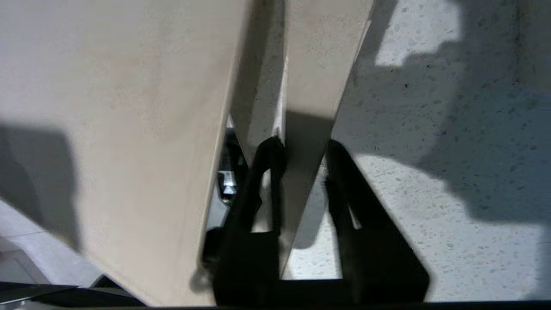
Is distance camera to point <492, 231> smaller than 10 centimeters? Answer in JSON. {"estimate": false}
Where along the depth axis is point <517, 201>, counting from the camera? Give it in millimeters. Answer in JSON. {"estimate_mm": 165}
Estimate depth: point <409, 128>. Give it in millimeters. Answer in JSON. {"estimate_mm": 169}
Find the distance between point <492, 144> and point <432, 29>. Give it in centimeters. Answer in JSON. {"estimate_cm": 7.4}
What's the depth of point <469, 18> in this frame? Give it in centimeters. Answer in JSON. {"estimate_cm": 14.3}
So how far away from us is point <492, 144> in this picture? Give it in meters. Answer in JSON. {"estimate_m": 0.157}
